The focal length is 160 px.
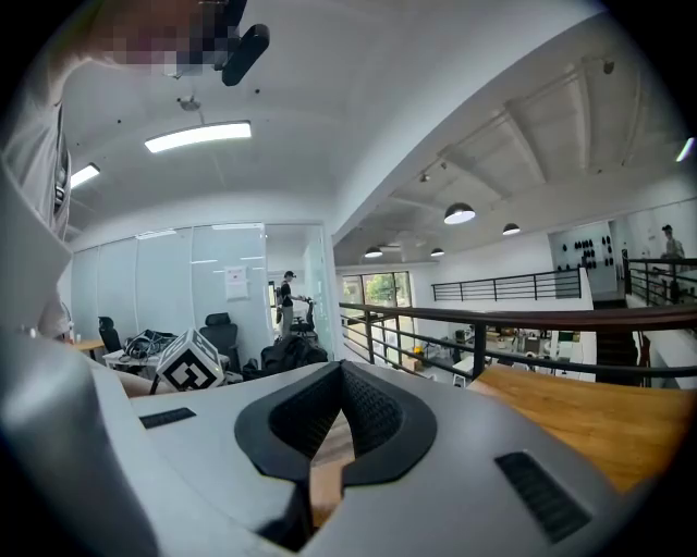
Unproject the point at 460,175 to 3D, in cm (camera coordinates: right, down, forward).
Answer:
(253.9, -233.4, 296.4)

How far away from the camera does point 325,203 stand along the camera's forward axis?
2.60 m

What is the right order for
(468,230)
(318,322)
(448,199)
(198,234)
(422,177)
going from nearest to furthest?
(198,234) → (422,177) → (318,322) → (448,199) → (468,230)

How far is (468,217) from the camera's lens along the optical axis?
2.18m

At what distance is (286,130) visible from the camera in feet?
5.90

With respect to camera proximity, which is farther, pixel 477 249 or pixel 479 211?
pixel 477 249

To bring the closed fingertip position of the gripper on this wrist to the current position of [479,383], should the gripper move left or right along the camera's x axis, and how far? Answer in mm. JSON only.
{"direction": "right", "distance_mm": 516}

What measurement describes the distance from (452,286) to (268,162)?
7.21 meters

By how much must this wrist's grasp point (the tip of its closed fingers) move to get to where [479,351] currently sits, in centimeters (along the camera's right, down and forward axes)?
(74.3, 35.8, 62.8)

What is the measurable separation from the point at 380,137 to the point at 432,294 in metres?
6.99

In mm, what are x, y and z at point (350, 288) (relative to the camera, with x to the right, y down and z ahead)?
(76, 377, 5954)

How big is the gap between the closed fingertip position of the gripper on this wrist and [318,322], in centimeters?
321.0

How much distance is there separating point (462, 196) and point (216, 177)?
554.4 cm

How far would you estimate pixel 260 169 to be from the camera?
2258 millimetres

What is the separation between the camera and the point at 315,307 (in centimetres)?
326.9

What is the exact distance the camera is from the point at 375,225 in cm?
527.7

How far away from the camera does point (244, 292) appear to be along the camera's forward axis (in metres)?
2.04

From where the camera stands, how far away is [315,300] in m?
3.21

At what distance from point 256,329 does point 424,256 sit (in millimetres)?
6173

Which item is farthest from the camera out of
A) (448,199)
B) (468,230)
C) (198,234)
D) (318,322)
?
(468,230)

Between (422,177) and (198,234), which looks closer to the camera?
(198,234)

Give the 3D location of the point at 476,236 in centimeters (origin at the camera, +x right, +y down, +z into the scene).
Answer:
(455.6, -149.0, 491.2)

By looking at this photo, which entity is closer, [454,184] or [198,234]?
[198,234]

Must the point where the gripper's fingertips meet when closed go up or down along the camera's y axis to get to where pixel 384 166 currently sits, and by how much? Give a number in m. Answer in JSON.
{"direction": "up", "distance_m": 1.033}

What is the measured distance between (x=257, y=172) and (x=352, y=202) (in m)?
1.76

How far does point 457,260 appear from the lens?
19.280 feet

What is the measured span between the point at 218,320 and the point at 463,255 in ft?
24.36
